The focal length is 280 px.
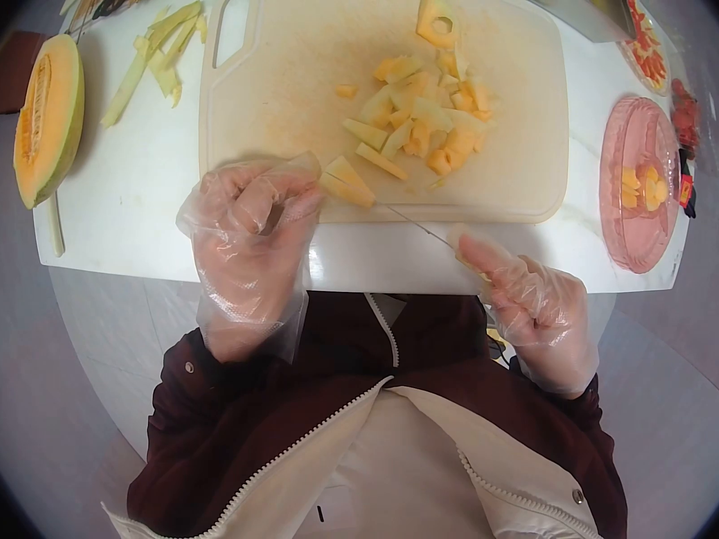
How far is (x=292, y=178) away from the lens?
0.169m

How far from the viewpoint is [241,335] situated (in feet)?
0.626

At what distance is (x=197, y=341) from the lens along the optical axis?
0.212 meters

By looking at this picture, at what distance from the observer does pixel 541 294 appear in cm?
14.6

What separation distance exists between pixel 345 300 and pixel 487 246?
0.176m

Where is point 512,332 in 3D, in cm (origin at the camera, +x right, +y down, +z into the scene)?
(10.3, 4.3, 16.4)

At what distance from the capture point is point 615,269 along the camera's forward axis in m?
0.268

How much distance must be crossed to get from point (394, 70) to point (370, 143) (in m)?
0.059

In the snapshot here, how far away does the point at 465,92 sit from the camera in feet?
0.568

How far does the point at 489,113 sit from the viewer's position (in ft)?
0.578

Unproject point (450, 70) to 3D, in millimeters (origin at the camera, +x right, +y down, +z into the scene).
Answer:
(70, -155, 166)

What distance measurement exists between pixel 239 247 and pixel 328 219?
81 mm

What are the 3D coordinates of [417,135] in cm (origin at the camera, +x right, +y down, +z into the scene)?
(4.1, -9.6, 17.9)

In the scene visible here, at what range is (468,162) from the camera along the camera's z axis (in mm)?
198

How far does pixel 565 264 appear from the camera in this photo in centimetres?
24.9
